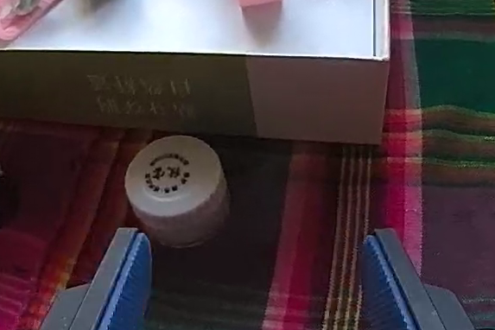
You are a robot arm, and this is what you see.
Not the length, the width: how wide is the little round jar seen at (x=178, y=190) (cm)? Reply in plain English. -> Measured across, the little round jar seen at (x=178, y=190) comes to 2.6 cm.
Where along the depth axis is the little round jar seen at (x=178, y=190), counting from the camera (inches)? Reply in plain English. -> The little round jar seen at (x=178, y=190) has a depth from the camera of 5.4 in.
